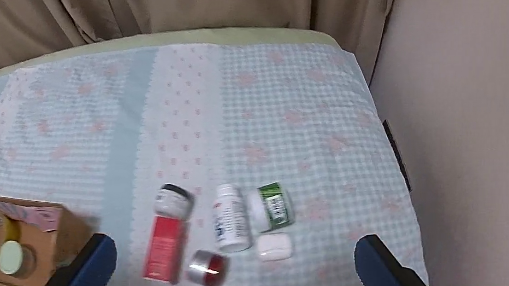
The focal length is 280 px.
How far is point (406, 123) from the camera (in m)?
0.62
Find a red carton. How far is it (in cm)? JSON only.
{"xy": [164, 247], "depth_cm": 38.1}
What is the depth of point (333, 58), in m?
0.65
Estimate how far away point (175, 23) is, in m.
0.72
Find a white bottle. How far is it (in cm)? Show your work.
Position in the image: (231, 224)
Endpoints: (213, 220), (247, 215)
Span in pixels = √((247 − 213)² + (220 − 215)²) = 34 px
True span ≈ 4.9 cm
Depth = focal length × true span ÷ span in pixels = 280 × 4.9 ÷ 34 = 40.4 cm
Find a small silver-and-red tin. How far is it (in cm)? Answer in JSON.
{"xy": [209, 270], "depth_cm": 35.7}
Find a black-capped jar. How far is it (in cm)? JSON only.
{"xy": [174, 199], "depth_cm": 41.4}
